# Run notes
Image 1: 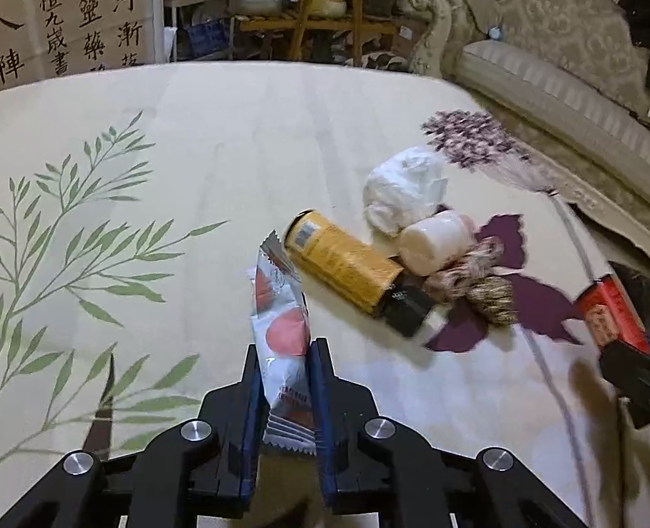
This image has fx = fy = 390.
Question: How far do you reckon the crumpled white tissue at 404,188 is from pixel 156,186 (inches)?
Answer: ~5 in

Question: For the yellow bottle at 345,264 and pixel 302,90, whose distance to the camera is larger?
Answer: pixel 302,90

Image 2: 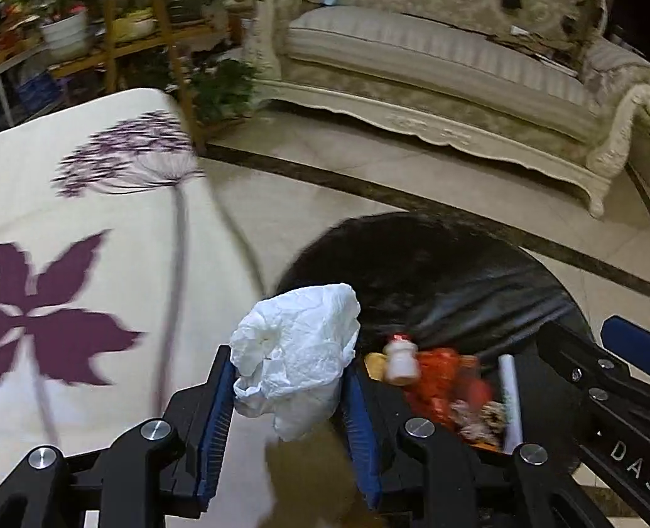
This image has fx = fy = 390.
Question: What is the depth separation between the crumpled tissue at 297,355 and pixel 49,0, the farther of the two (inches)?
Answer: ~25 in

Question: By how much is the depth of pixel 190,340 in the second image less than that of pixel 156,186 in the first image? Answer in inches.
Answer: 2 in

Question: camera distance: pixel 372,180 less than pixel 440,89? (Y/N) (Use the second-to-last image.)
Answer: Y

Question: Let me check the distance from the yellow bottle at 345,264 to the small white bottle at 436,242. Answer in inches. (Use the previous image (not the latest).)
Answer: ~2 in

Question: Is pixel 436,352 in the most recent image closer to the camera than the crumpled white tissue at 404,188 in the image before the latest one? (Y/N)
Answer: N

